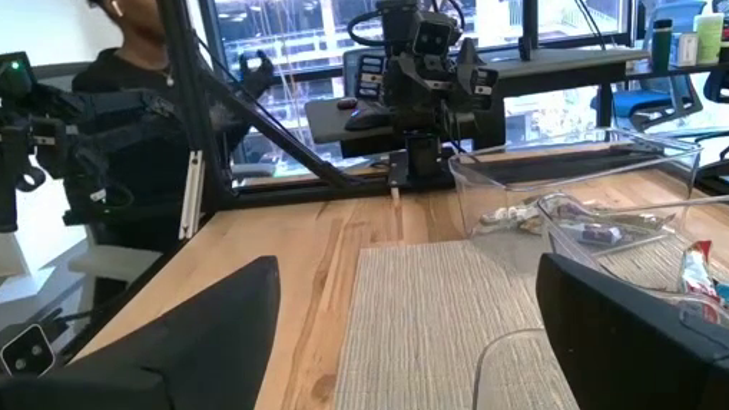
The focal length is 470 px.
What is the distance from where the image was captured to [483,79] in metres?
0.597

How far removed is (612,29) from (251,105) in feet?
10.913

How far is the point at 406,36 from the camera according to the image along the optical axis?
61.8cm

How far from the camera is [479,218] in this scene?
61.5cm

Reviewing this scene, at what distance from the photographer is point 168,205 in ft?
2.667

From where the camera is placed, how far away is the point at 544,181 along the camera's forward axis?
0.731 m

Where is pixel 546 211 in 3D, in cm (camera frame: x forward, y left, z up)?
(56.9, -22.3, -0.8)

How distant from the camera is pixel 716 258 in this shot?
465 mm

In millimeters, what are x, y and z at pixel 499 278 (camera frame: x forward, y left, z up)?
(482, -139, -76)

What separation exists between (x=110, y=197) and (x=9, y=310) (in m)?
1.907

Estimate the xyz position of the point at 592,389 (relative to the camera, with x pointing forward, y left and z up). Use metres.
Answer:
(0.085, -0.042, -0.034)

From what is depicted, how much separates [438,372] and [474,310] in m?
0.091

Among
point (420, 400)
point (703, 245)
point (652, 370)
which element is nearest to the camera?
point (652, 370)

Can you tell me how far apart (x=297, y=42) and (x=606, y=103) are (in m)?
2.159

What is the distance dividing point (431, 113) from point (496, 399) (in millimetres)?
469

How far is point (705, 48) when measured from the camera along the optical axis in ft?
6.728

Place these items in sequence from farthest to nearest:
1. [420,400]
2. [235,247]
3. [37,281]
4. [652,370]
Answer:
[37,281] → [235,247] → [420,400] → [652,370]

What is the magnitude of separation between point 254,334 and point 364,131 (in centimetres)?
91.6

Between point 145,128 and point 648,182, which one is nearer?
point 648,182

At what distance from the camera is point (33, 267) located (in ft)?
8.306

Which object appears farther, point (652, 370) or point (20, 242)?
point (20, 242)

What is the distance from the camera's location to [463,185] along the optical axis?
2.233 ft
